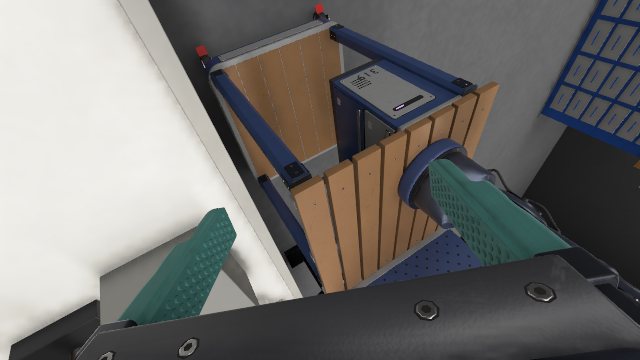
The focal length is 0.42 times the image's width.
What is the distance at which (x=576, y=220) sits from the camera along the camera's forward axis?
180.65 inches

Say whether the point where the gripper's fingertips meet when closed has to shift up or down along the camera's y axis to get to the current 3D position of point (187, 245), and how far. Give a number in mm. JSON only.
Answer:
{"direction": "down", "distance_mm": 18}

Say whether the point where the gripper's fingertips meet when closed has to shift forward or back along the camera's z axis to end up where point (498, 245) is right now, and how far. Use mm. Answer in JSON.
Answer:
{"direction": "back", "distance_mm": 67}

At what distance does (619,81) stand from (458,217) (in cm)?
362.8

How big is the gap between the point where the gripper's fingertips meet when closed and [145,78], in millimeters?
295

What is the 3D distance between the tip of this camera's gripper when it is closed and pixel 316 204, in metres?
0.424

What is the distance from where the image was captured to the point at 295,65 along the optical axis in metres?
1.108

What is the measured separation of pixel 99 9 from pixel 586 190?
19.118 ft

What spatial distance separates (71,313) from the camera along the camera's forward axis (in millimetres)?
466

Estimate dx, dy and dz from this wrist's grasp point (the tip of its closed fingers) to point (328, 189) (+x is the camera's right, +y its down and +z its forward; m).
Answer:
(0.014, 0.008, 0.427)

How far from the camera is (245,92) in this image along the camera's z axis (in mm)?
1071

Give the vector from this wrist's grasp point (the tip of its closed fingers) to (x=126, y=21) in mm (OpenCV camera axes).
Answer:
(-200, -172, 131)

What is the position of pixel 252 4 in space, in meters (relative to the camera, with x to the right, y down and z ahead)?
(-0.253, -0.658, 1.047)

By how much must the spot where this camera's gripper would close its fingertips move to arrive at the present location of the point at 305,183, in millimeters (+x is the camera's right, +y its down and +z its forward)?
(-31, -5, 387)

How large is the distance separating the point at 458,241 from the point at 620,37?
2.783 meters

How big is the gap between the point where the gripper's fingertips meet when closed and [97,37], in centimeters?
30.2

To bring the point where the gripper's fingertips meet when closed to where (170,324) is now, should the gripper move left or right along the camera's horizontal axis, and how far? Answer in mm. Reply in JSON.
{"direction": "left", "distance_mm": 39}

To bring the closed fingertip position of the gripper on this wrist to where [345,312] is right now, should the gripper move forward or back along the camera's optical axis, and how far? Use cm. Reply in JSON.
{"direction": "back", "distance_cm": 9.4}

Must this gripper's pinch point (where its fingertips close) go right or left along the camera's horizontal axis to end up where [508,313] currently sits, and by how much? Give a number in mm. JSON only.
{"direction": "right", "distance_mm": 30}

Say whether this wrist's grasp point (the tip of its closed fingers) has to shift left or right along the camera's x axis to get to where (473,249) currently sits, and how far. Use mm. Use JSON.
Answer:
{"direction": "right", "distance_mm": 54}
